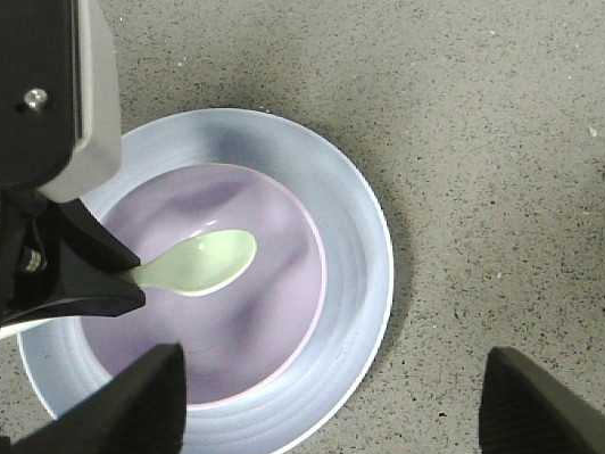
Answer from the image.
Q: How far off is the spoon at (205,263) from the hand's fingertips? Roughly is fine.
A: 174 mm.
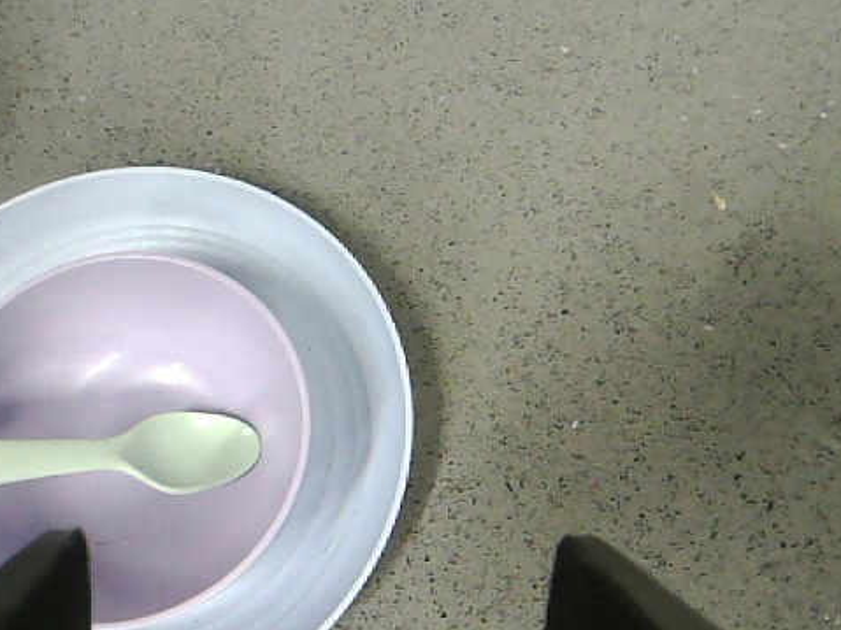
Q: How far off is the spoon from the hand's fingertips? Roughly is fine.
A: 222 mm.
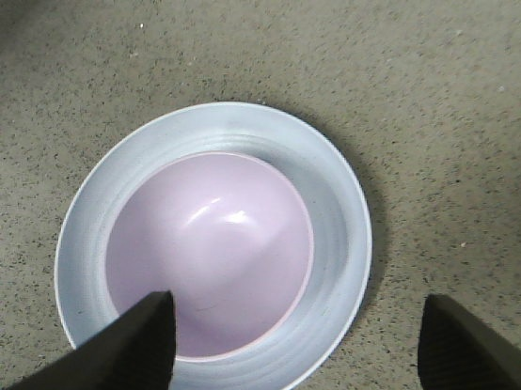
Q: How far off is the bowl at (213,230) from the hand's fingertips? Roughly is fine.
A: 237 mm.
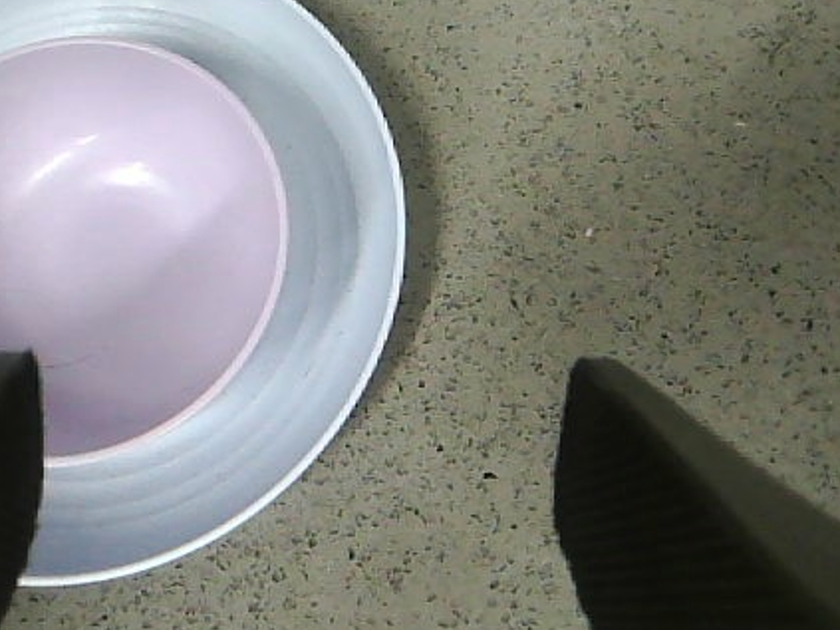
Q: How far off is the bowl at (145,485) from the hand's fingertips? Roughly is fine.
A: 218 mm.
